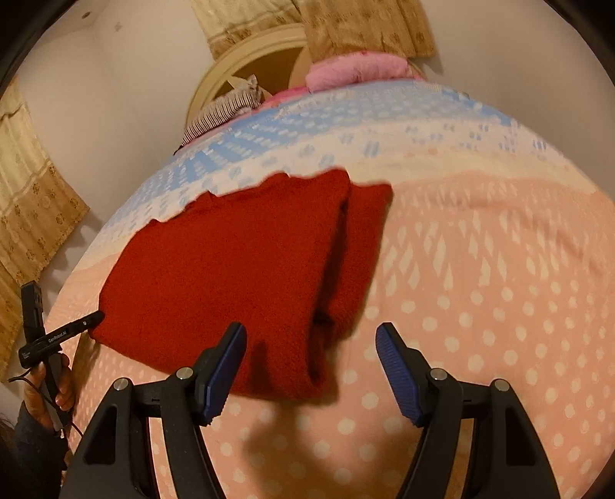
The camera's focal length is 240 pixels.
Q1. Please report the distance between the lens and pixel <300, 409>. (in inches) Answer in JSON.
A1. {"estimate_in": 4.6}

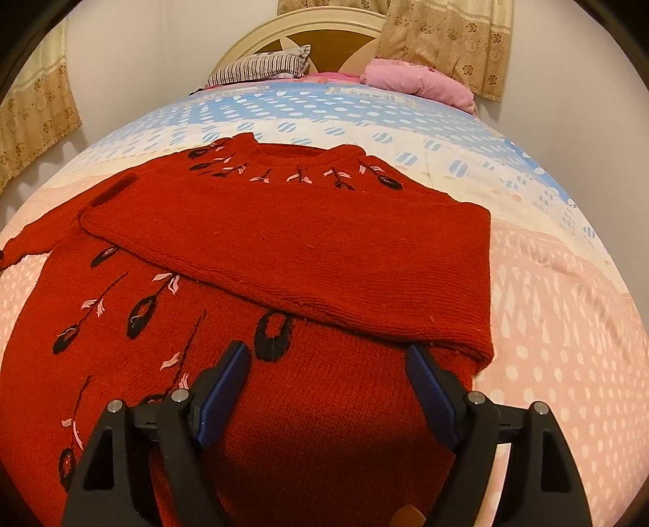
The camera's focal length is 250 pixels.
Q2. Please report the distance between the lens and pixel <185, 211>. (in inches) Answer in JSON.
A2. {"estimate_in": 6.8}

